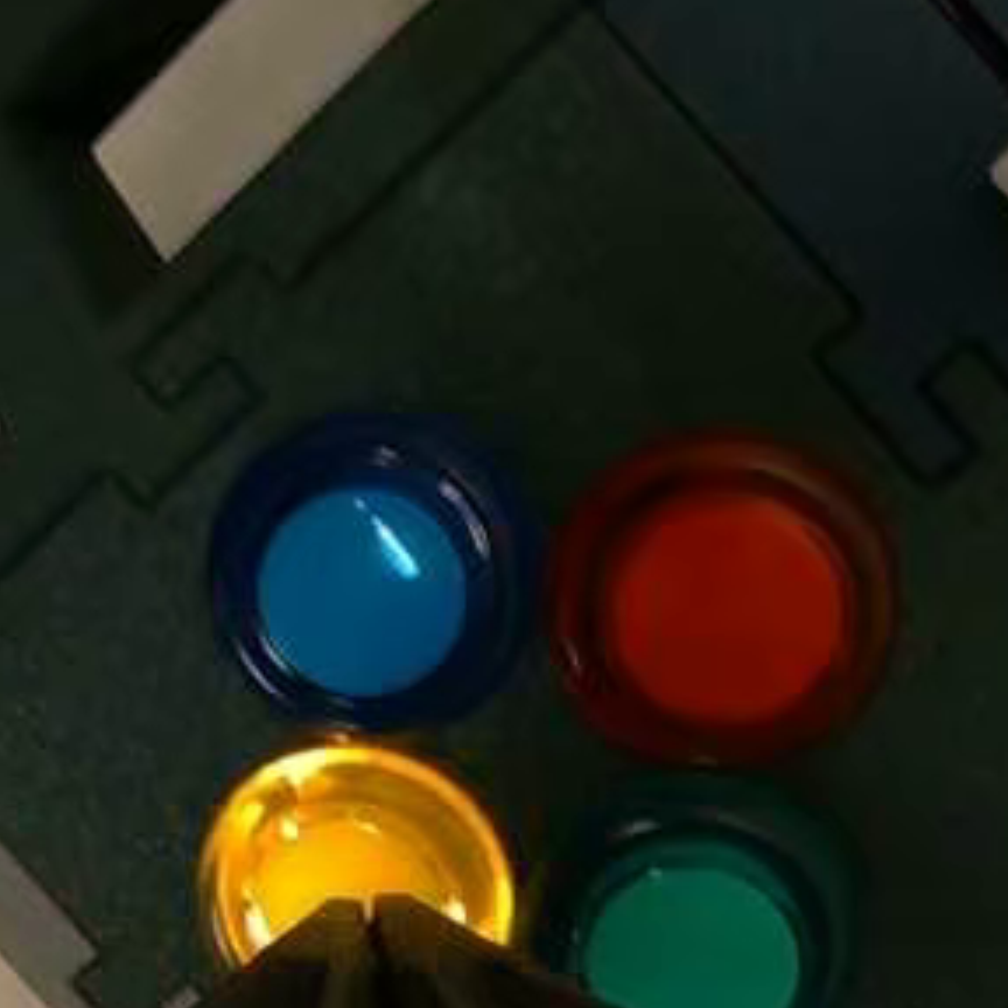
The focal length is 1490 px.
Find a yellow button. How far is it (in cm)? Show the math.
Pixel: (358, 845)
Opposite edges: (202, 857), (498, 833)
Size in the image = sqrt((498 - 202)**2 + (857 - 833)**2) = 297 px
Actual size ~ 3.1 cm
Depth = focal length * actual size / size in the image = 1490 * 3.1 / 297 = 15.6 cm
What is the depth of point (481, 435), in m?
0.144
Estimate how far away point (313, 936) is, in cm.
12.6
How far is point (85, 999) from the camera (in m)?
0.166
